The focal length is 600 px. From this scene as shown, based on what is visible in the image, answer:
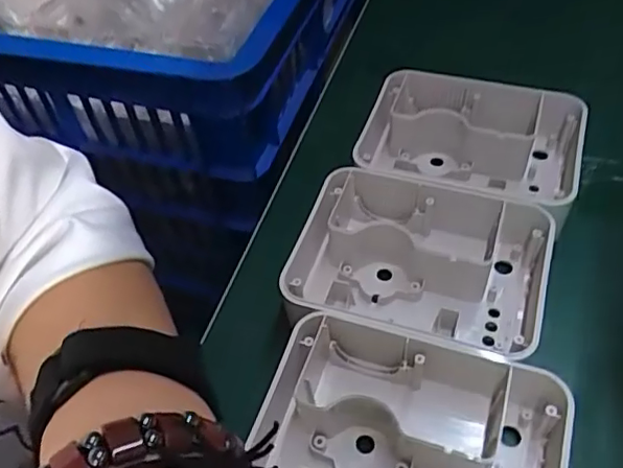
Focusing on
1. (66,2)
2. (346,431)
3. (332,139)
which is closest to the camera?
(346,431)

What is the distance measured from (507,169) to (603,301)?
0.098 meters

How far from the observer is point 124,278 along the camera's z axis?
0.257 metres

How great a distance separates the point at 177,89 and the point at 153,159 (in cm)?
10.3

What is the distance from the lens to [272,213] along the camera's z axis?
487 mm

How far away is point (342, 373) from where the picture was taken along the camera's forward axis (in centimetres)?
31.3

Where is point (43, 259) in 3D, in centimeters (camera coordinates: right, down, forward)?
(-11.0, 1.1, 24.5)

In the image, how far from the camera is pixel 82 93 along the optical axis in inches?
16.49

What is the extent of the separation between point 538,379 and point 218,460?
0.183 m

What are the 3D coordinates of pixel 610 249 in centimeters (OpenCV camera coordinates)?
(17.8, 0.9, 35.6)

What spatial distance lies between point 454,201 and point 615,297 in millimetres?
102

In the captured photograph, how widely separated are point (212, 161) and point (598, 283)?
26.7 centimetres

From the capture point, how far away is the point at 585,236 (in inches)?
14.61

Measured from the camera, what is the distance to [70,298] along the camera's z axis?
245 mm

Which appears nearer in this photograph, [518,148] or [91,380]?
[91,380]

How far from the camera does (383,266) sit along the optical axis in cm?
35.1

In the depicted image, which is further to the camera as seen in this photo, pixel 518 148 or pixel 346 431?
pixel 518 148

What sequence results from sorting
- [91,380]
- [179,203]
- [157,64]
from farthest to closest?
1. [179,203]
2. [157,64]
3. [91,380]

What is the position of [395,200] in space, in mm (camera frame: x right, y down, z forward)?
(50, -20, 356)

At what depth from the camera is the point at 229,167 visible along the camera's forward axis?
437mm

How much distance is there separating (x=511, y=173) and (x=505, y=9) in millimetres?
380

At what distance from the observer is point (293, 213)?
48.1 cm

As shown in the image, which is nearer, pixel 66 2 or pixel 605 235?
pixel 605 235
